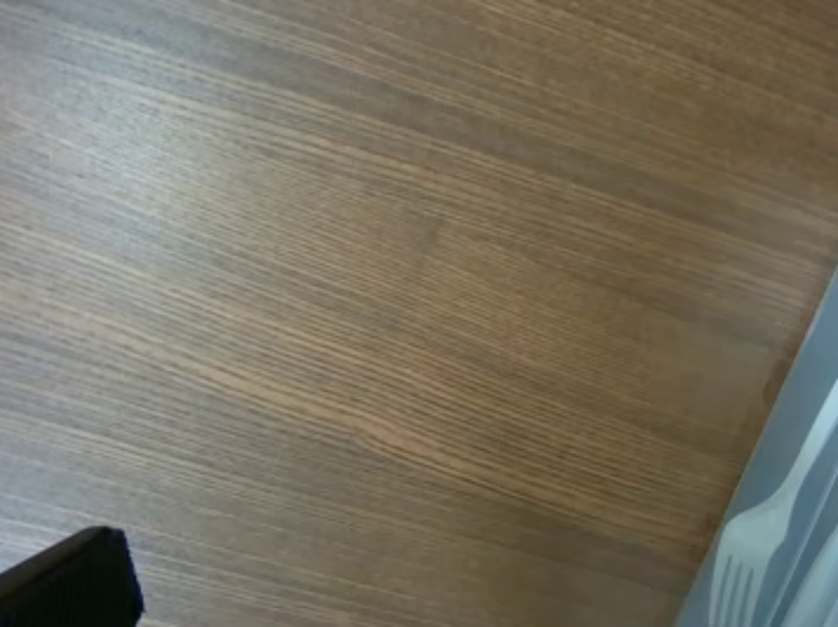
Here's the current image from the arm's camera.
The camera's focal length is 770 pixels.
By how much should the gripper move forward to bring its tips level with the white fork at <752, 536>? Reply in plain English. 19.3 centimeters from the fingertips.
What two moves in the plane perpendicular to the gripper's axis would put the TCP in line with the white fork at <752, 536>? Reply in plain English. You'd move 11.4 centimeters right and 17.9 centimeters down.
